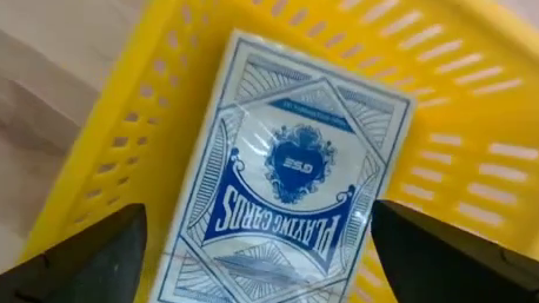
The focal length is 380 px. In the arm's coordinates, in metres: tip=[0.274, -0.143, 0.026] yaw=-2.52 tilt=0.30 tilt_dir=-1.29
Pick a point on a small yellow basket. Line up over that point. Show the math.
Small yellow basket: pixel (470, 125)
Going straight down, the gripper lands at: (262, 212)
Offset right in the image ≈ 0.070 m
Offset up in the image ≈ 0.027 m
Image right, in the arm's axes = (cos(yaw), sin(yaw)) = (cos(-2.52), sin(-2.52)) = (-0.813, -0.582)
Image up, in the arm's axes = (-sin(yaw), cos(yaw)) = (0.582, -0.813)
Move = offset right × image right + offset up × image up = 0.070 × (-0.813, -0.582) + 0.027 × (0.582, -0.813) = (-0.041, -0.063) m
Target = tip + move = (0.274, -0.143) + (-0.041, -0.063) = (0.233, -0.206) m
Distance to move = √((-0.041)² + (-0.063)²) = 0.075 m
Lined up already (within 0.02 m)? 0.075 ≥ 0.02, so no
